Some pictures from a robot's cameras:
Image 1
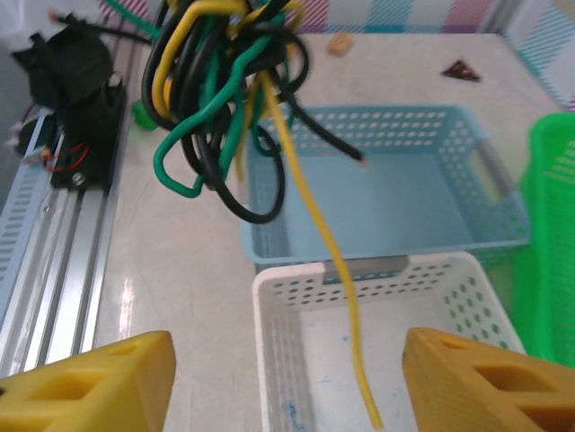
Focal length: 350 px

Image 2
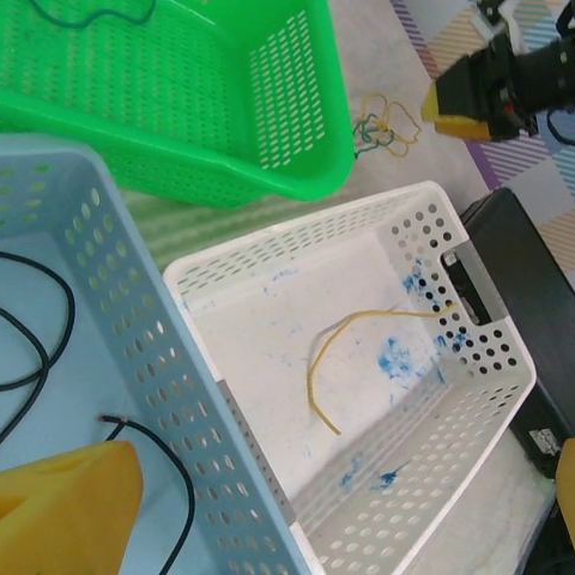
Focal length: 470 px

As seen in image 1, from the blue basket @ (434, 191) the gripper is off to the left.
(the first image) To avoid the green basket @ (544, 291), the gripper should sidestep left.
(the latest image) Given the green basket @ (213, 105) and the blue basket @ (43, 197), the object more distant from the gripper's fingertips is the green basket.
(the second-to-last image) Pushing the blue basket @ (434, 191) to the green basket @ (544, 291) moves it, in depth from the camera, closer
